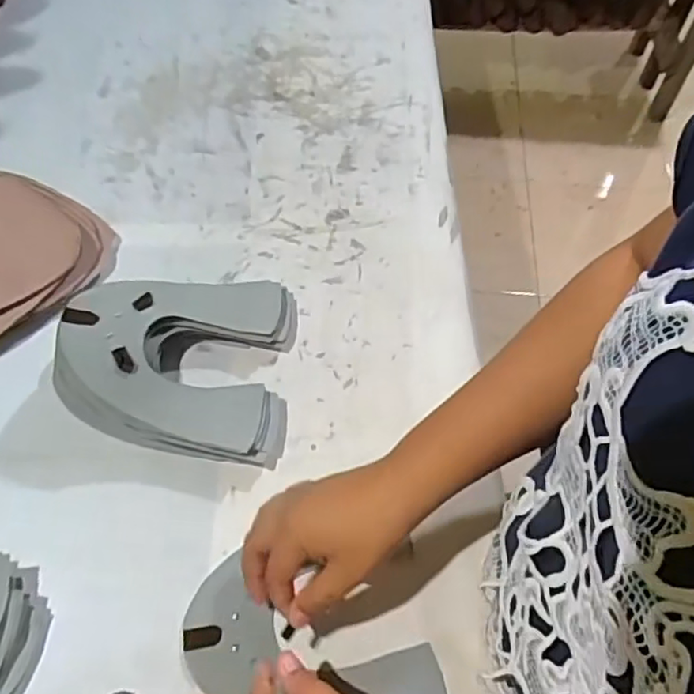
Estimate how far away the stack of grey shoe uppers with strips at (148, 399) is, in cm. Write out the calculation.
Edge pixels: (55, 343), (294, 343)
Real span ≈ 19.4 cm
Span in pixels = 294 - 55 = 239 px
Focal length ≈ 610 px
Distance from the camera = focal length · real span / span in pixels = 610 · 19.4 / 239 = 49.5 cm
